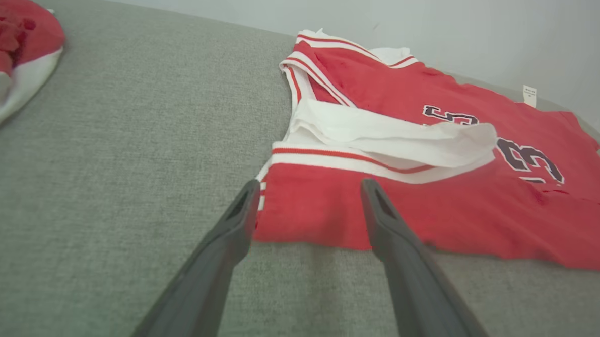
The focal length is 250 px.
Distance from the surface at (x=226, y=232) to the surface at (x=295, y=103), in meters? 0.133 m
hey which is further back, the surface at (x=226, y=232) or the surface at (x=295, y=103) the surface at (x=295, y=103)
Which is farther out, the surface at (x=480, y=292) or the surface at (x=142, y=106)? the surface at (x=142, y=106)
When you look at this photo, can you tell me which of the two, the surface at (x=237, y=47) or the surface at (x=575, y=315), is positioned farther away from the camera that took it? the surface at (x=237, y=47)
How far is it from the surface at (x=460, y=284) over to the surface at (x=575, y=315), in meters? 0.096 m
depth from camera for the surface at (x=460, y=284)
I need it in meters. 0.135 m
